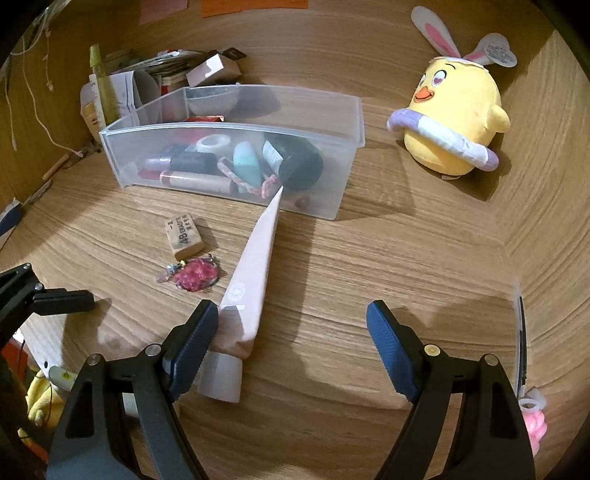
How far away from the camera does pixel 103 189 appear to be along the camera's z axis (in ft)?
0.703

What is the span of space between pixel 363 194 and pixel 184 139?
0.567ft

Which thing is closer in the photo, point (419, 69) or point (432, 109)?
point (432, 109)

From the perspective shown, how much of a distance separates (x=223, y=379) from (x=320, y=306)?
0.239 ft

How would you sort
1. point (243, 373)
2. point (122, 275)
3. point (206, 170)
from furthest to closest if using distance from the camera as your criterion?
point (206, 170), point (122, 275), point (243, 373)

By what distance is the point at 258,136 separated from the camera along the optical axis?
0.141m

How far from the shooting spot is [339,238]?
0.176 meters

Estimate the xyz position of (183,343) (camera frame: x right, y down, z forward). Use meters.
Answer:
(-0.040, 0.037, 0.073)

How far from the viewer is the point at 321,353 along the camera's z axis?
11.8 cm

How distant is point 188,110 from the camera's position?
11.08 inches

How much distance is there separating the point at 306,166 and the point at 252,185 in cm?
5.0

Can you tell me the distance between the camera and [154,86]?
0.856ft

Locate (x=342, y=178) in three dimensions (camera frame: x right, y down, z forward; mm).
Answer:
(37, -47, 153)

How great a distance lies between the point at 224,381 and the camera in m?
0.091

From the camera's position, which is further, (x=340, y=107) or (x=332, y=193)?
(x=340, y=107)

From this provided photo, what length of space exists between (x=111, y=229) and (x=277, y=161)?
0.562ft

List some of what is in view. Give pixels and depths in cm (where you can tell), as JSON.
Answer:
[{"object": "pink charm", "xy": [195, 275], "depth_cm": 14.2}, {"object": "pale pink tube", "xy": [254, 273], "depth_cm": 13.0}, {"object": "clear plastic bin", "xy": [347, 148]}, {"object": "yellow chick plush", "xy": [454, 122], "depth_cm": 17.7}, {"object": "eraser", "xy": [184, 236], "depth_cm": 15.5}]

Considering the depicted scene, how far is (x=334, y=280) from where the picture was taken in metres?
0.151
